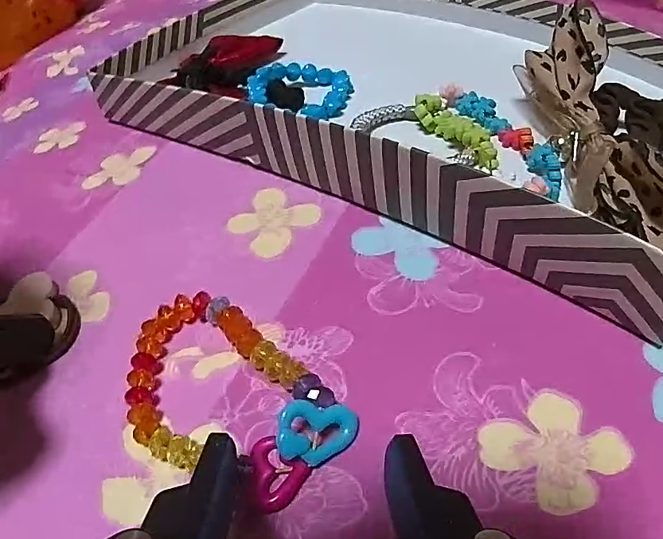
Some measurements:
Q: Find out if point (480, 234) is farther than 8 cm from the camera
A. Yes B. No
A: A
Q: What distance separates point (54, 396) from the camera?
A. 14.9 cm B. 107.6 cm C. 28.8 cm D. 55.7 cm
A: A
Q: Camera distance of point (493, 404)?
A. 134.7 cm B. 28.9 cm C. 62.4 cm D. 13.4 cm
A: D
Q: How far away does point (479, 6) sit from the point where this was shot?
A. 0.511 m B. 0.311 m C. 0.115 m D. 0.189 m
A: B
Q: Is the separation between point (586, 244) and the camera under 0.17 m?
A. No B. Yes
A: B
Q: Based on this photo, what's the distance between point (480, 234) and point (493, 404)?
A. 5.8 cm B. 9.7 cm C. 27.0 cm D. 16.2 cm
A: A
